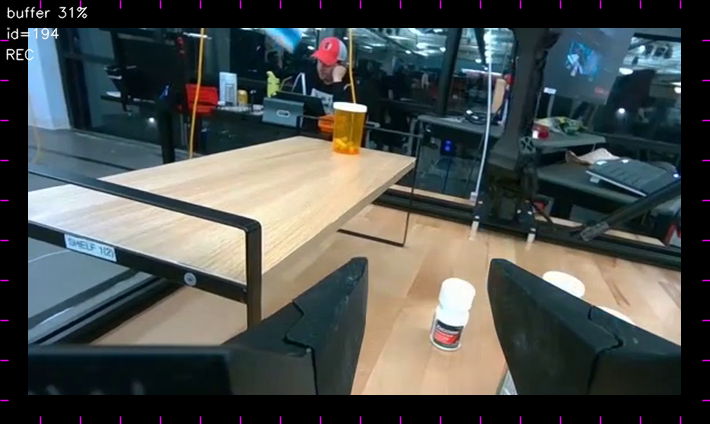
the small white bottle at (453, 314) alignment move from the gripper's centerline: Right 0.045 m, then down 0.164 m.
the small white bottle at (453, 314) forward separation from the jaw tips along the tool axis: 0.214 m.
